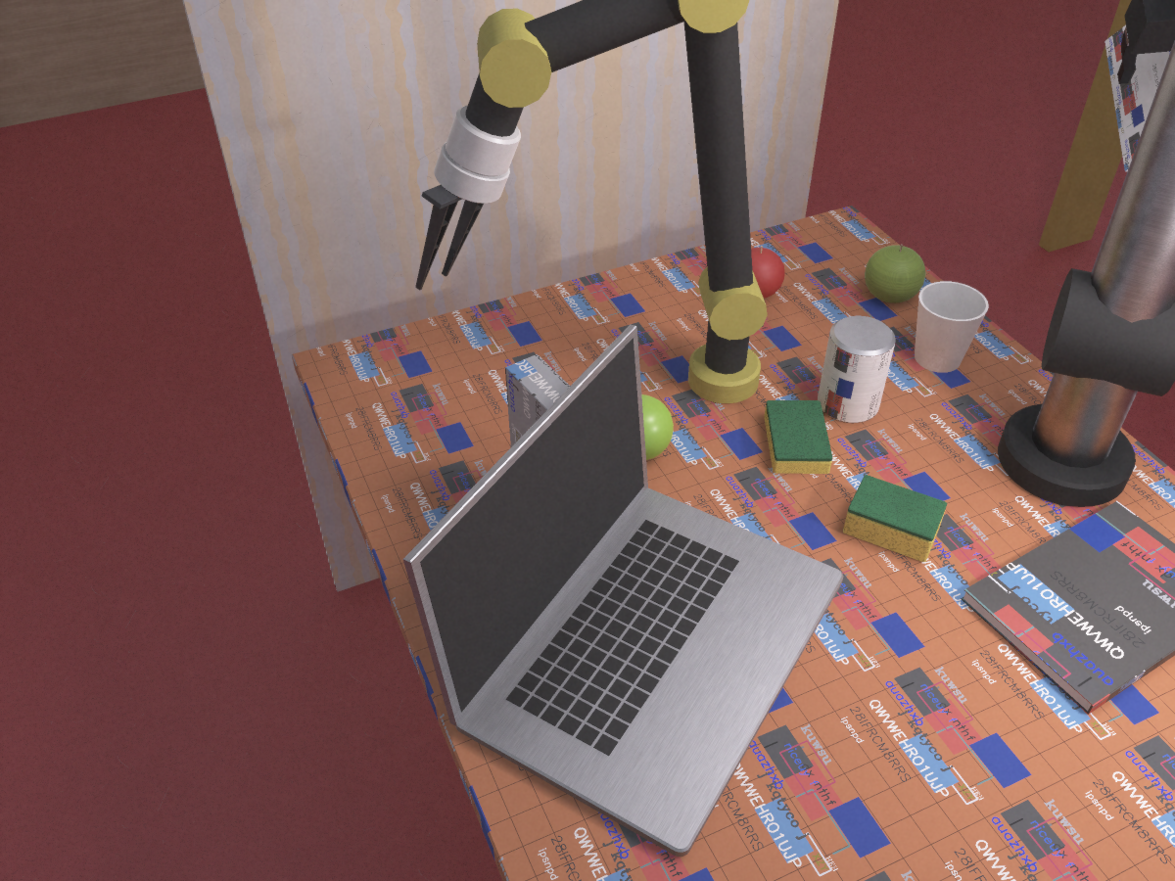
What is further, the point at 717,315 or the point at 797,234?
the point at 797,234

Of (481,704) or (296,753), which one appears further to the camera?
(296,753)

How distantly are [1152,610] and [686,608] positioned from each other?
46.0 centimetres

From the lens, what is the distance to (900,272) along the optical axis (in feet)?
4.617

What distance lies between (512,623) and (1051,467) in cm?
62.0

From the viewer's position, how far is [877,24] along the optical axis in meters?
3.674

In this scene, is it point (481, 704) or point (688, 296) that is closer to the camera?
point (481, 704)

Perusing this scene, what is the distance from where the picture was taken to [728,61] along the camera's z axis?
1.028 meters

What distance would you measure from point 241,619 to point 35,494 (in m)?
0.553

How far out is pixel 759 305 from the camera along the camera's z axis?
1217 mm

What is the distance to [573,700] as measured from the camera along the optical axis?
0.990m

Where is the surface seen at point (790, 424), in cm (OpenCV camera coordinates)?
(23.5, -1.9, 124.4)

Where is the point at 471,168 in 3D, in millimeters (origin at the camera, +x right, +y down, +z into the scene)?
(-115, -269, 1063)

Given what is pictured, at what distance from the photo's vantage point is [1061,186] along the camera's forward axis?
100.51 inches

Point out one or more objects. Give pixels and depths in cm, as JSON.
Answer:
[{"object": "sponge", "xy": [797, 437], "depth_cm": 122.8}]

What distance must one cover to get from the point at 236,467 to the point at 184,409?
22.8 centimetres

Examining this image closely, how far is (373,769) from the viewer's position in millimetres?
1639

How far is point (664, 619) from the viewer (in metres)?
1.058
